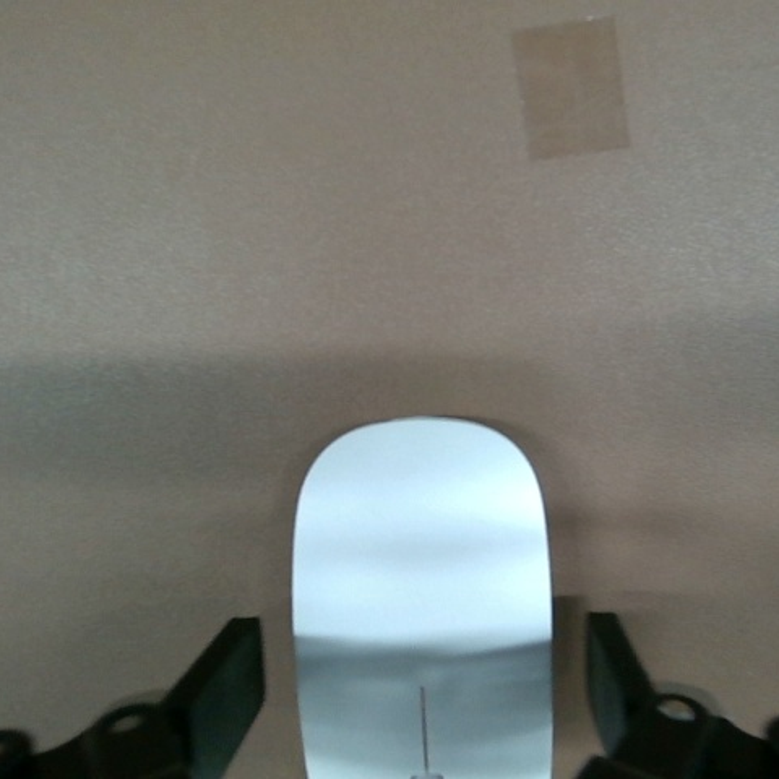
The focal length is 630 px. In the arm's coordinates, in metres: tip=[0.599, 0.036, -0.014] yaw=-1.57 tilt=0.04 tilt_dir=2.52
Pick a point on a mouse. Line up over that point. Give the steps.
Mouse: at (422, 554)
Spot straight below the gripper: (426, 634)
Gap right in the picture ≈ 0.001 m
Gap up in the picture ≈ 0.029 m
Picture right, in the arm's axes = (cos(yaw), sin(yaw)) = (cos(-1.57), sin(-1.57)) = (0.001, -1.000)
Picture up, in the arm's axes = (-sin(yaw), cos(yaw)) = (1.000, 0.001)
Move = gap right · picture right + gap up · picture up = 0.001 · (0.001, -1.000) + 0.029 · (1.000, 0.001) = (0.029, -0.001) m
Goal = tip + move = (0.599, 0.036) + (0.029, -0.001) = (0.628, 0.035) m
Length of the move = √(0.029² + (-0.001)²) = 0.029 m
Already lined up (within 0.02 m)? 0.029 ≥ 0.02, so no
